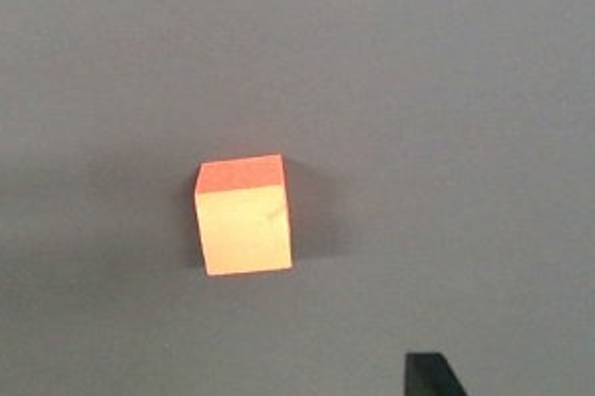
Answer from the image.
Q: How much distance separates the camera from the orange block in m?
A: Estimated at 0.522 meters.
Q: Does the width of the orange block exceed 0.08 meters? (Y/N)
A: N
